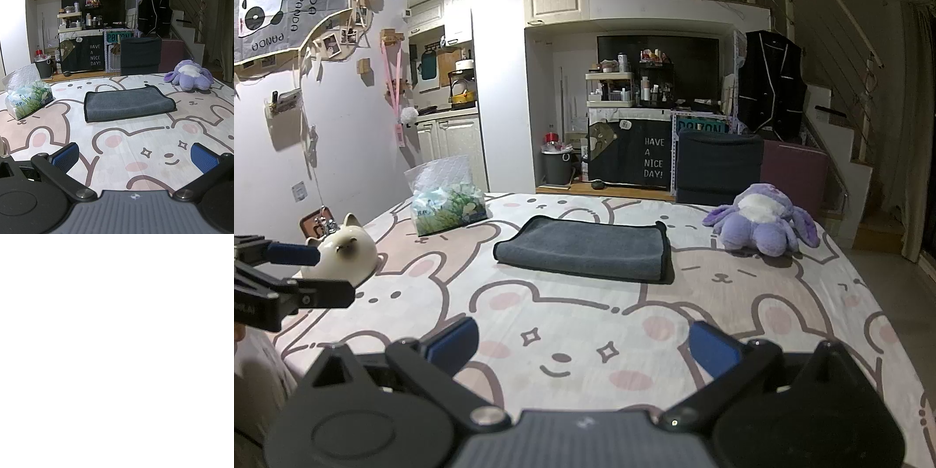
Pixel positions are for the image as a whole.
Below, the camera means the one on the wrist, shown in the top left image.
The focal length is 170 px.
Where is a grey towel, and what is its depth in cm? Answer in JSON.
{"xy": [127, 103], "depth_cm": 58.7}
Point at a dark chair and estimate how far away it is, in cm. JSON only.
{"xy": [141, 54], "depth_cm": 143.7}
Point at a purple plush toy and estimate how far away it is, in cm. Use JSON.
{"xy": [191, 75], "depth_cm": 70.8}
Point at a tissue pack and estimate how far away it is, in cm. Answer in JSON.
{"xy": [28, 98], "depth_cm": 49.9}
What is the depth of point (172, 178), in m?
0.34
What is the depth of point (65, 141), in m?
0.42
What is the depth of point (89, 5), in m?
1.91
